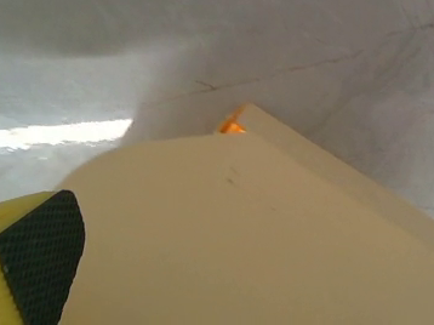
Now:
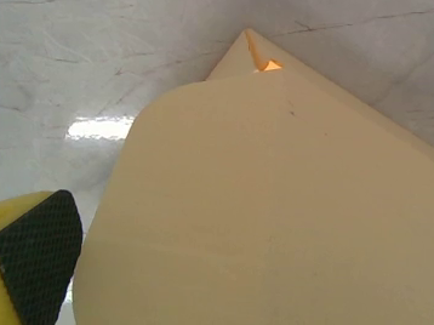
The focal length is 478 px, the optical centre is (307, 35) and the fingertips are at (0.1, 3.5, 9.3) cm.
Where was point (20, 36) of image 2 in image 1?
out of view
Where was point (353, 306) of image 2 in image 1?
out of view
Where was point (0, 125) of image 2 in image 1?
out of view
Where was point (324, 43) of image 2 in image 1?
[230, 100]
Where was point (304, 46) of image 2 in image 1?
[209, 106]
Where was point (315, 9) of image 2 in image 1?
[218, 66]
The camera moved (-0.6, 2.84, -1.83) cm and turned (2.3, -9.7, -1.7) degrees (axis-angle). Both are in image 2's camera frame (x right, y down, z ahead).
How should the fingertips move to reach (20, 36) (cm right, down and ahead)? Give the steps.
In image 1: out of view, so can't triangulate
Estimated depth ~ 16.8 cm
Right of the camera = (x - centre x) * depth / focal length = (20 - 307) * 16.8 / 478 = -10.1 cm
Down from the camera = (y - centre y) * depth / focal length = (36 - 35) * 16.8 / 478 = 0.0 cm
From the fingertips = (right, down, depth) - fingertips = (-10.1, 0.0, 16.8) - (0.1, 3.5, 9.3) = (-10.2, -3.5, 7.5) cm
Would the fingertips close on that exact spot? no
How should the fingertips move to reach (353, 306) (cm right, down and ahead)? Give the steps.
In image 1: out of view, so can't triangulate
Estimated depth ~ 10.0 cm
Right of the camera = (x - centre x) * depth / focal length = (353 - 307) * 10.0 / 478 = 1.0 cm
Down from the camera = (y - centre y) * depth / focal length = (306 - 35) * 10.0 / 478 = 5.7 cm
From the fingertips = (right, down, depth) - fingertips = (1.0, 5.7, 10.0) - (0.1, 3.5, 9.3) = (0.9, 2.2, 0.7) cm
Would the fingertips close on that exact spot? no
